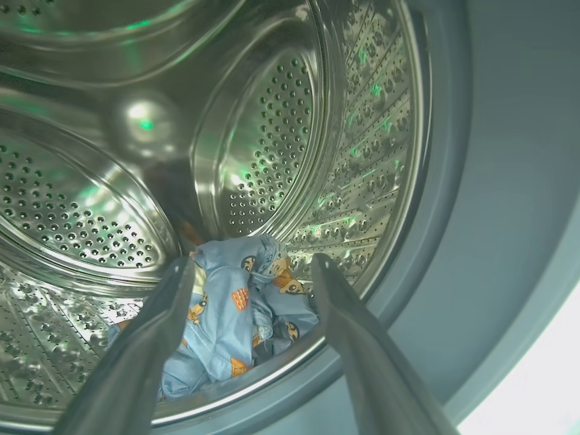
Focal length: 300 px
From this vantage point, how far off is the point at (570, 397)? Reply in plain English.

The point at (570, 397) lies at roughly 14.4 cm from the camera.

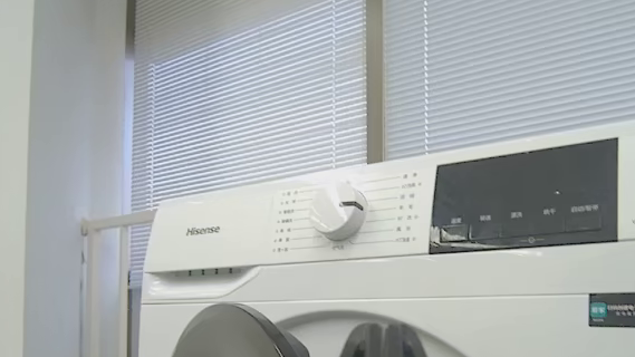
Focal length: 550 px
From this vantage point, how far off is the point at (229, 137)? Reply in plain English.

The point at (229, 137) lies at roughly 175.5 cm from the camera.

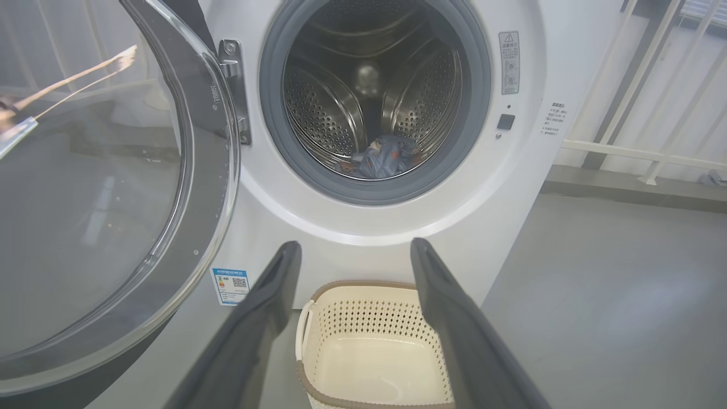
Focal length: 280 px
From this vantage point, how far off is the point at (531, 311)? Reply in plain English.

The point at (531, 311) lies at roughly 67.1 cm from the camera.

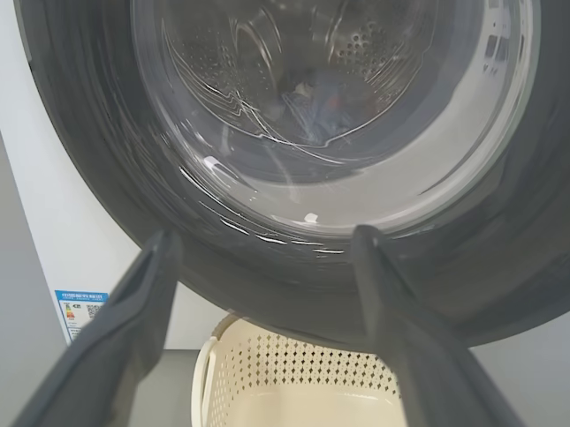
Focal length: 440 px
From this vantage point, how far off is the point at (70, 274)? Reply in plain English.

The point at (70, 274) lies at roughly 52.7 cm from the camera.

